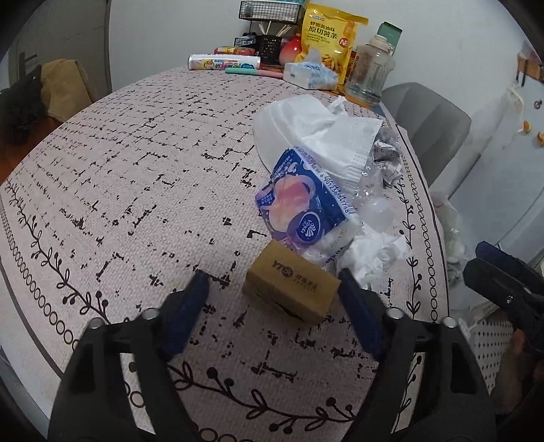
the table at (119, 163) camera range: 17.6 centimetres
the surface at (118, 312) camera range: 9.5 centimetres
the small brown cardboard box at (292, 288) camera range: 9.8 centimetres
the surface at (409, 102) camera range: 66.3 centimetres
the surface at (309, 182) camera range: 12.5 centimetres
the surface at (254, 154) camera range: 21.8 centimetres
